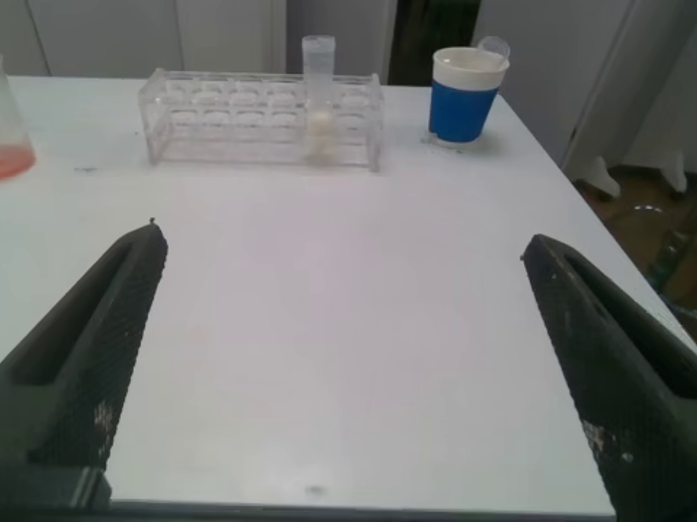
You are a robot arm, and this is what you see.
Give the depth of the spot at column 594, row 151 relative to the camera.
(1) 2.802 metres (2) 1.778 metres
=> (2)
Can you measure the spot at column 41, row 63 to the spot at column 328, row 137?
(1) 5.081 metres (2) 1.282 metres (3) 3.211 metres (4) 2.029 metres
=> (2)
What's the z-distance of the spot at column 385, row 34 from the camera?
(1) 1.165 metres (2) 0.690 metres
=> (1)
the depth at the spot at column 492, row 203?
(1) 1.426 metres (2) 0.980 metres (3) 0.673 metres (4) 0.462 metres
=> (4)
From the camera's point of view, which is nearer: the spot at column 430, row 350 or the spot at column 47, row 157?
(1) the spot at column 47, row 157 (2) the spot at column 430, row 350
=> (2)
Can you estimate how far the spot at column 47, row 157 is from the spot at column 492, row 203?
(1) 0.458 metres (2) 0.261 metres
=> (1)
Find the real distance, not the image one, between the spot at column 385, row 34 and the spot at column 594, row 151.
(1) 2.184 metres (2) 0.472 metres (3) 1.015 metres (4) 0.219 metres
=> (3)
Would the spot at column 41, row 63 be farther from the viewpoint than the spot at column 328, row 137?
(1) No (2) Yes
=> (2)
